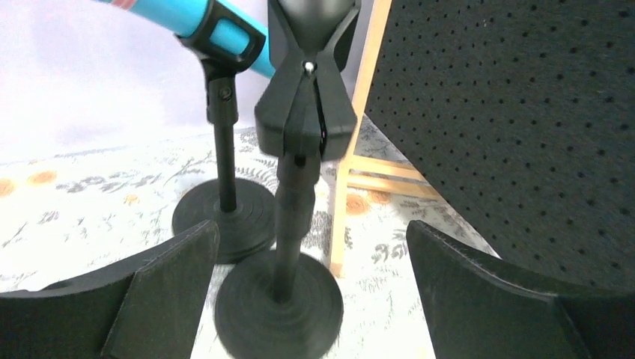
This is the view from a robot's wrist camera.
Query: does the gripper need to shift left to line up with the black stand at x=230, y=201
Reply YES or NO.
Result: YES
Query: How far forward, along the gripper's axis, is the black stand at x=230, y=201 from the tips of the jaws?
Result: It's 11.0 centimetres.
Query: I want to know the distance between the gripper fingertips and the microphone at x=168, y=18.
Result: It measures 13.5 centimetres.
